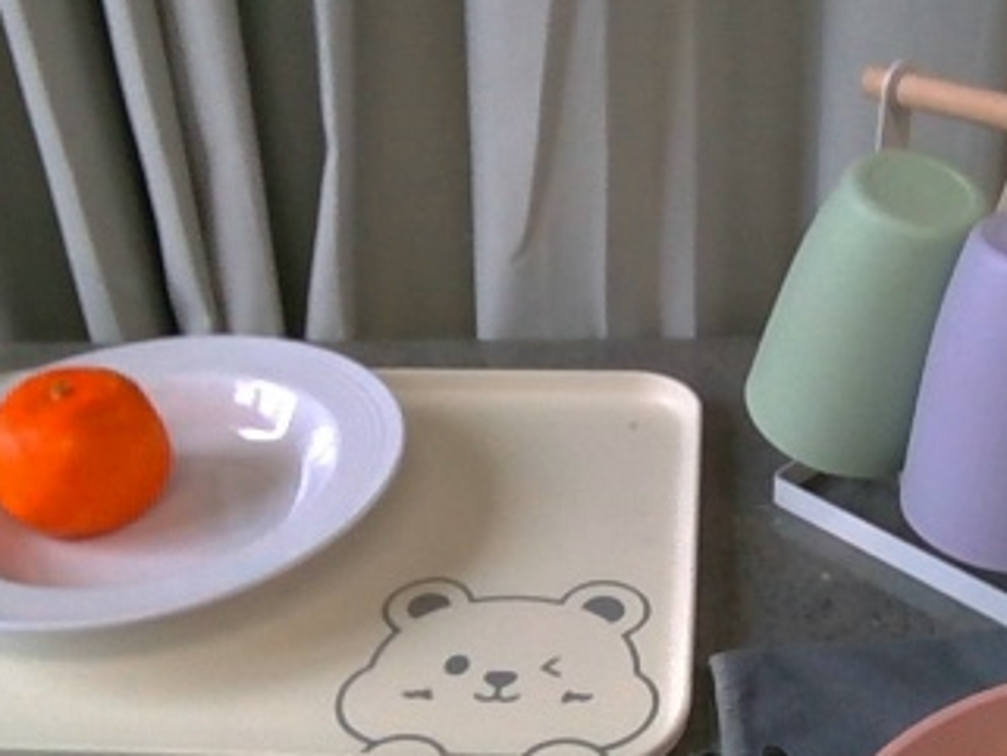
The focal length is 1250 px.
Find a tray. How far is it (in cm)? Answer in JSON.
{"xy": [497, 632], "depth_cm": 48.0}
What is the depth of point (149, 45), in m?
0.601
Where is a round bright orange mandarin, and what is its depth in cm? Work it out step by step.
Location: (70, 447)
Edge pixels: (75, 368), (75, 537)
Apparent span = 537 − 368 = 169 px
True span ≈ 7.1 cm
Depth = focal length × true span / apparent span = 1250 × 7.1 / 169 = 52.5 cm
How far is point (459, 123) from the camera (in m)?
0.644
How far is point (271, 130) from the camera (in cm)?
64.6
